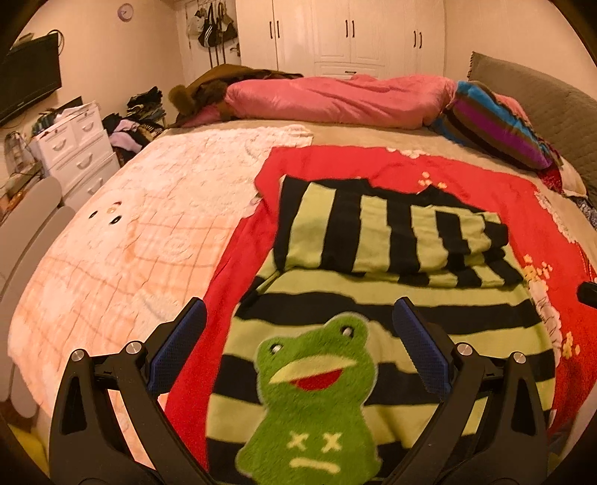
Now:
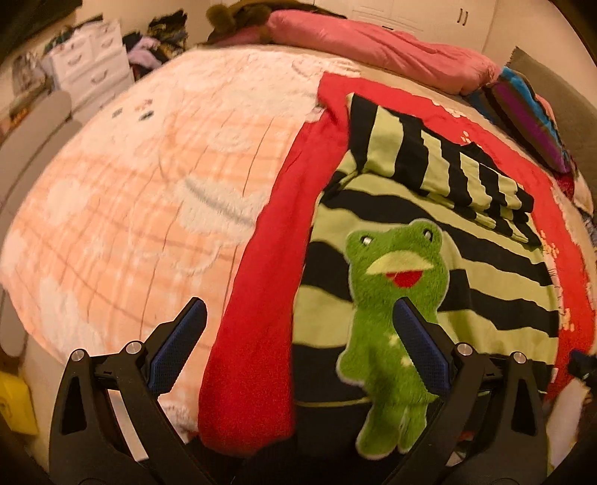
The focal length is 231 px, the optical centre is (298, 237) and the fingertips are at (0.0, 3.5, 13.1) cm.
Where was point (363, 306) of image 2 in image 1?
[272, 409]
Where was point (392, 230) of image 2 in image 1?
[303, 335]
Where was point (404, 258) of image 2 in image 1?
[314, 362]
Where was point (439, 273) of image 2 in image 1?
[363, 369]
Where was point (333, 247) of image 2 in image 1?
[242, 358]
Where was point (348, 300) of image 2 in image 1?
[258, 403]
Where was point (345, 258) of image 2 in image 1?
[254, 367]
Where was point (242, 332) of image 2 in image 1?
[176, 422]
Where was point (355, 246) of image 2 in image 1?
[264, 355]
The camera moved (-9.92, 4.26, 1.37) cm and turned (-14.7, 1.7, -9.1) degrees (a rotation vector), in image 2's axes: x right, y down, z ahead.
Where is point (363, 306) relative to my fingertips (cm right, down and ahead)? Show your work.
In image 1: (272, 409)
Lens distortion: too large to triangulate
Depth by eye ≈ 17.2 cm
Right of the camera ≈ 5.2 cm
Down from the camera ≈ 5.5 cm
Offset = (right, down, depth) − fingertips = (5.2, 5.5, 17.2) − (0.0, 3.5, 13.1) = (5.2, 2.0, 4.1) cm
Would closing now pinch that exact spot? no
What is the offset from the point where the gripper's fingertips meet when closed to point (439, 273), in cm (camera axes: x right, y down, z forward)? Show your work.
In image 1: (363, 369)
Lens distortion: too large to triangulate
Depth by eye ≈ 18.9 cm
Right of the camera ≈ 13.5 cm
Down from the camera ≈ 3.5 cm
Offset = (right, down, depth) − fingertips = (13.5, 3.5, 18.9) − (0.0, 3.5, 13.1) = (13.5, 0.0, 5.8) cm
Would closing now pinch that exact spot? no
